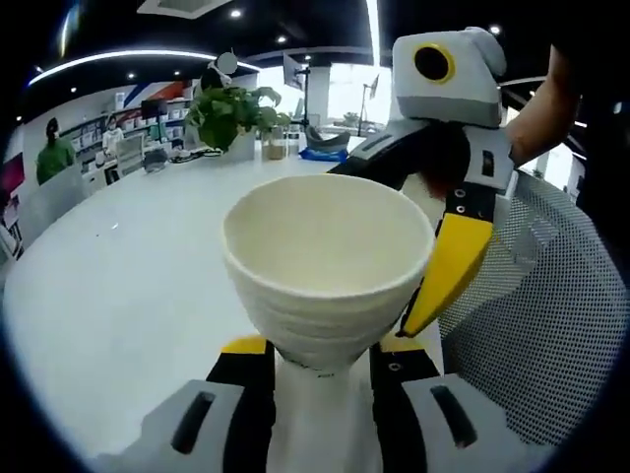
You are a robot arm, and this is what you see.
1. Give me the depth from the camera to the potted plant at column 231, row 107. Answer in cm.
About 53.3 cm
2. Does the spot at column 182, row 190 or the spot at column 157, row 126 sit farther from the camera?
The spot at column 157, row 126
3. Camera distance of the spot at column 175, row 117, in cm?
About 379.9 cm
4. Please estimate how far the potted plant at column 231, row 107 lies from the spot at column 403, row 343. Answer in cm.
About 71.8 cm
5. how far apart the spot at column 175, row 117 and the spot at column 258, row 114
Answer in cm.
About 545.4 cm
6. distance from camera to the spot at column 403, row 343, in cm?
About 8.5 cm
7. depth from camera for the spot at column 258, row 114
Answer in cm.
About 60.6 cm
